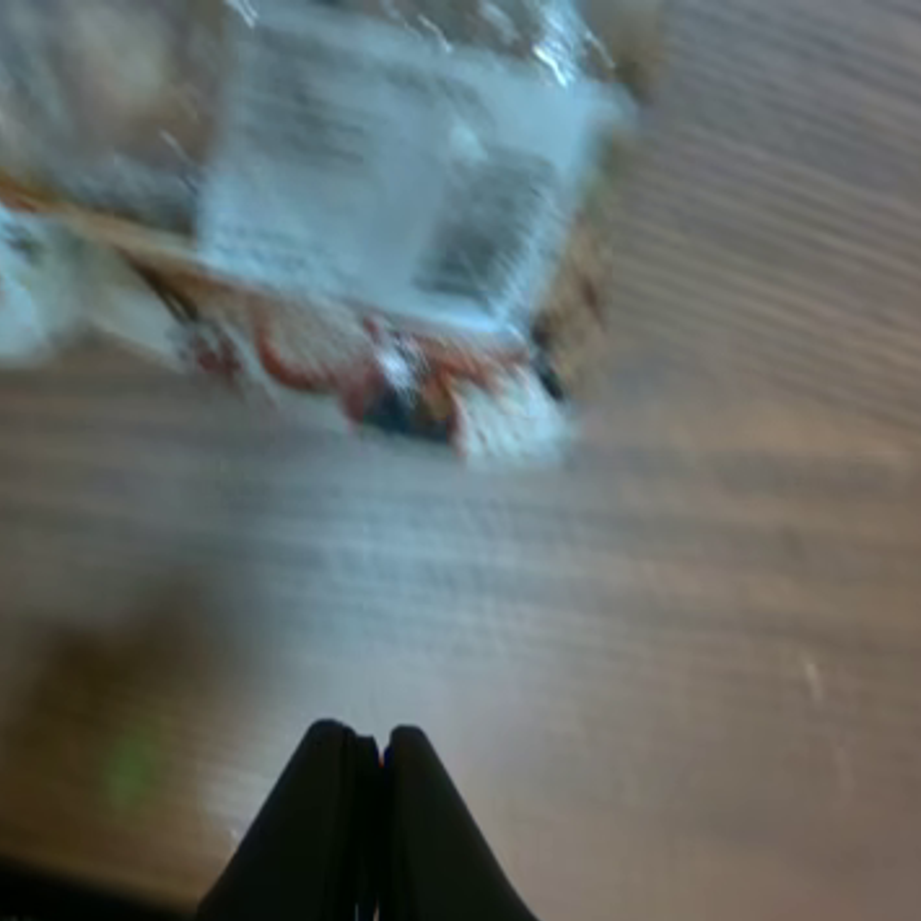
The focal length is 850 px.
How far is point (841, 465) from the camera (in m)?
0.167
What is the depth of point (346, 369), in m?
0.135
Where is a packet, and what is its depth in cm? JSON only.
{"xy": [338, 159], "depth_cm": 11.2}
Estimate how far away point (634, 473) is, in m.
0.172
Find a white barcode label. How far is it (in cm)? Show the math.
Position in the image: (400, 164)
Edges: (225, 126), (567, 224)
Size in pixels = sqrt((567 - 225)^2 + (224 - 126)^2) = 356 px
Actual size ≈ 4.9 cm
Distance from the camera = focal length * actual size / size in pixels = 850 * 4.9 / 356 = 11.7 cm
